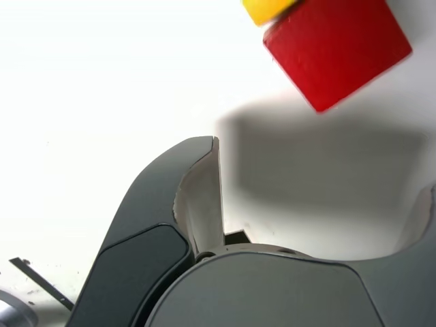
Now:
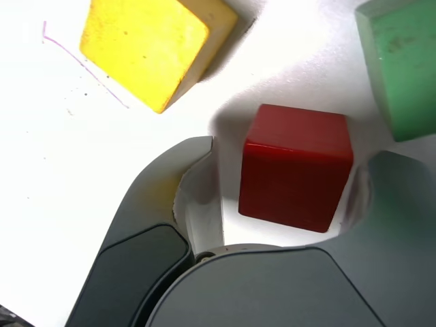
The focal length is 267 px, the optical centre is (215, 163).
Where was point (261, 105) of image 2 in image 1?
out of view
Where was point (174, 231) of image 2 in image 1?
on the gripper
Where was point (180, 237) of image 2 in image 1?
on the gripper
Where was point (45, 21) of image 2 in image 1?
out of view
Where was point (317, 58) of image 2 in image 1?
out of view
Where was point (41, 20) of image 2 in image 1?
out of view
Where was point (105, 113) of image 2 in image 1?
out of view
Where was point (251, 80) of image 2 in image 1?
out of view
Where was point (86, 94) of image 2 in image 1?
out of view
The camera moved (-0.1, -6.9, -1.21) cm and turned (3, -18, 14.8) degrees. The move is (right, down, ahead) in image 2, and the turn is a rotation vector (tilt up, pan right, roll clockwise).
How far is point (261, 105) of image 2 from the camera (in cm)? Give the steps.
In image 1: out of view, so can't triangulate
Depth: about 13.1 cm
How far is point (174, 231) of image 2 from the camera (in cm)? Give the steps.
In image 1: it moves with the camera, so can't triangulate
Depth: about 7.2 cm
